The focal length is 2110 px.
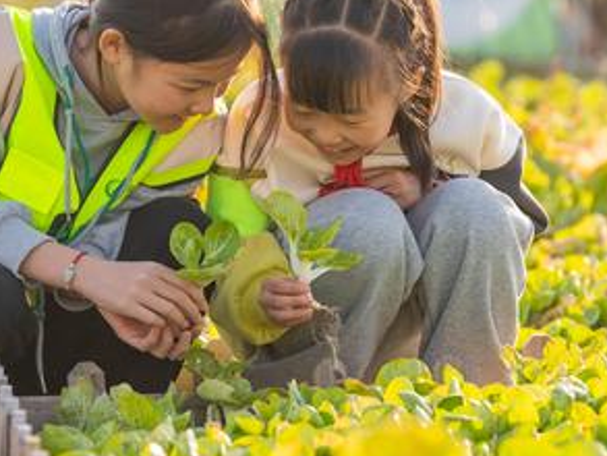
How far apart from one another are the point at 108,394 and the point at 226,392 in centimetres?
28

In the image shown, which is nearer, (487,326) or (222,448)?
(222,448)

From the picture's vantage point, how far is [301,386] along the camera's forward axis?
3.00 m

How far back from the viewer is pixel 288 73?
3.24 meters

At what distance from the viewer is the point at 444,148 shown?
11.7 ft

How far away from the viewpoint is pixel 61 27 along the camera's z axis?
3327 mm

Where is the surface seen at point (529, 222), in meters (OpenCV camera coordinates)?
(0.38, -0.01, 3.51)

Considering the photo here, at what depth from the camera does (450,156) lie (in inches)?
142

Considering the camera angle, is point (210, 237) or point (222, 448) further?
point (210, 237)

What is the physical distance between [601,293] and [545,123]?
2.37 metres

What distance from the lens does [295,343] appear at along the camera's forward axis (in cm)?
328

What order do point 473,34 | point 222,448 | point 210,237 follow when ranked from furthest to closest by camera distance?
1. point 473,34
2. point 210,237
3. point 222,448

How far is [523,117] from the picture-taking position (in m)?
6.24

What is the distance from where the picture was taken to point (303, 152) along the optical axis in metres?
3.48

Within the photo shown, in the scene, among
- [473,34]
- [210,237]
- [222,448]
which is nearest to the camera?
[222,448]

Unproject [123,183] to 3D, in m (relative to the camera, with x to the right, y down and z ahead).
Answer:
(-0.29, -0.07, 3.35)

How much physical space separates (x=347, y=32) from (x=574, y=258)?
1354 mm

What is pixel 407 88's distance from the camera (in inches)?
131

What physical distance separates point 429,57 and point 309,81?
0.30 metres

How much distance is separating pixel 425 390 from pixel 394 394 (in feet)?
0.44

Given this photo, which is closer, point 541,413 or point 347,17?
point 541,413

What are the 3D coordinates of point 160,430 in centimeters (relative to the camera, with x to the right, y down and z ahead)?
(-18, 25, 261)

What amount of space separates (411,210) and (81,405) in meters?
0.80
